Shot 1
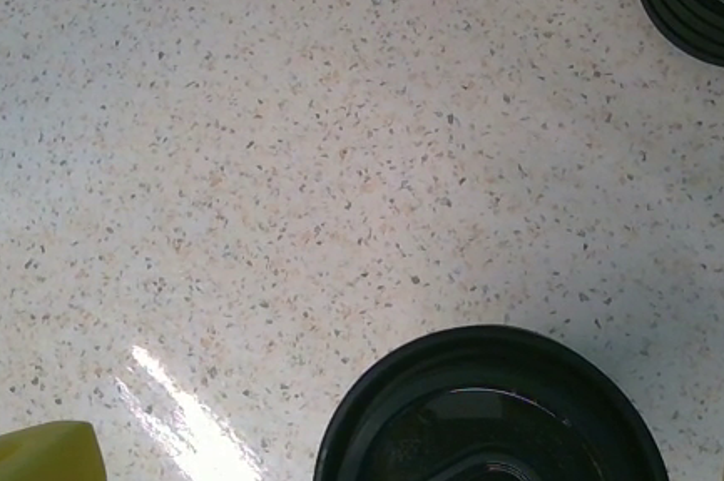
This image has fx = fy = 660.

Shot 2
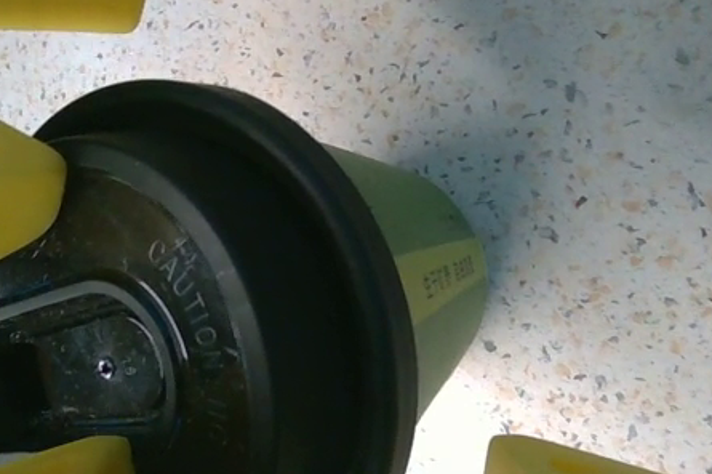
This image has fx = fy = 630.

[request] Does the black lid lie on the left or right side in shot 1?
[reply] right
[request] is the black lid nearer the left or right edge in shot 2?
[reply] left
